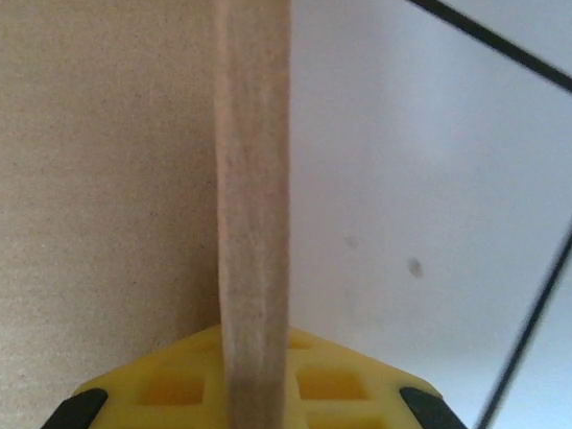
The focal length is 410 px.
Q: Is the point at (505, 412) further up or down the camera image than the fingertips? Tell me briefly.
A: In the camera image, the point at (505, 412) appears further down.
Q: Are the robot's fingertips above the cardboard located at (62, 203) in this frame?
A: No.
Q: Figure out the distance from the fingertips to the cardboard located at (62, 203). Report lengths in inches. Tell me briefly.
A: Estimated at 2.1 inches.
